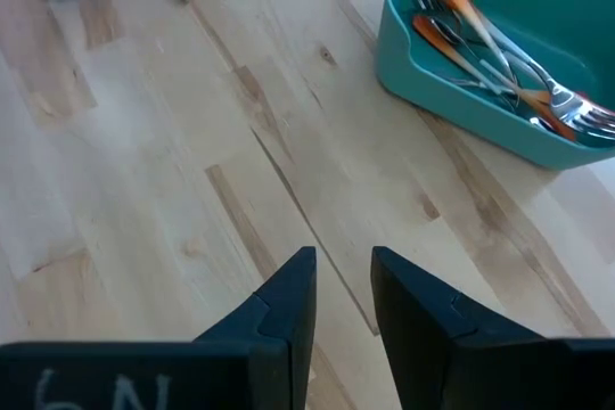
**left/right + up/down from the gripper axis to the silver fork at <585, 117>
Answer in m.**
0.167 m right, 0.024 m up

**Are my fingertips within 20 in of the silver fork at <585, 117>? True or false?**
true

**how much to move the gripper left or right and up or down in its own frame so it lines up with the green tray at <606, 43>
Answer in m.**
0.223 m right, 0.073 m up

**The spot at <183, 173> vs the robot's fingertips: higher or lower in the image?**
higher

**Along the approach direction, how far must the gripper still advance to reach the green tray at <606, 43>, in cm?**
22.9 cm

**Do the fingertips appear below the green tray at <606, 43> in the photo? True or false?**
true

